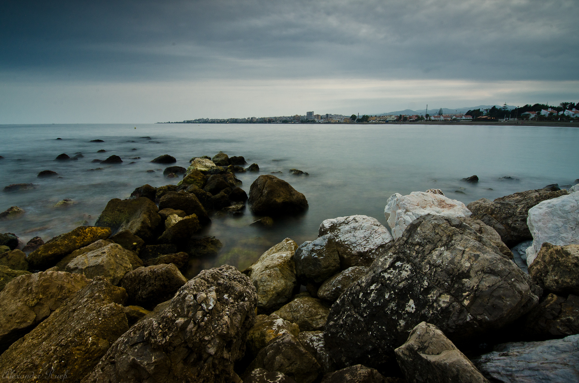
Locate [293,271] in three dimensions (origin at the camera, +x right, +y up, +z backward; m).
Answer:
(0.07, -1.55, -5.36)

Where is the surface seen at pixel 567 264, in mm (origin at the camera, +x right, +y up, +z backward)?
(2817, -734, -2820)

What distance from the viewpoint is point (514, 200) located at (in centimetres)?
622

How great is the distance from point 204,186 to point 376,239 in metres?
9.66

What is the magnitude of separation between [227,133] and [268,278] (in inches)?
2954

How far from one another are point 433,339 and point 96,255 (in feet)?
17.5

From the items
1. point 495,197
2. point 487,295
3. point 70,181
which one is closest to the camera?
point 487,295

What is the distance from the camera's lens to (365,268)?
4.41m

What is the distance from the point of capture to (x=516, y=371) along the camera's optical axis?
6.78 ft

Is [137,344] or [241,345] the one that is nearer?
[137,344]

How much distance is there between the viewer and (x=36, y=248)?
24.9ft

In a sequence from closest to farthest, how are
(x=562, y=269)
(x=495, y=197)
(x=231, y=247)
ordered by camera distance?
(x=562, y=269), (x=231, y=247), (x=495, y=197)

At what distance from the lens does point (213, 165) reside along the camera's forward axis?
17.9 metres

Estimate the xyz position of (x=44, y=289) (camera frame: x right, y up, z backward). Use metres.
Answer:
(-3.16, -1.26, -3.58)

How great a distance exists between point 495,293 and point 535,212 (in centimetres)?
341

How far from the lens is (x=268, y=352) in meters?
2.77

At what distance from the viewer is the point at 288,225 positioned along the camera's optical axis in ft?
32.6

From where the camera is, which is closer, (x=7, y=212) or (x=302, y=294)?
(x=302, y=294)

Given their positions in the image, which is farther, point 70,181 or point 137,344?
point 70,181

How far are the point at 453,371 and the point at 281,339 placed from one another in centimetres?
159

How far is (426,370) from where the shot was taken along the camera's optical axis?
1.99 m

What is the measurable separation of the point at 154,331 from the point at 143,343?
0.14 meters

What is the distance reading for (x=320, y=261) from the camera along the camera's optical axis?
15.9 feet
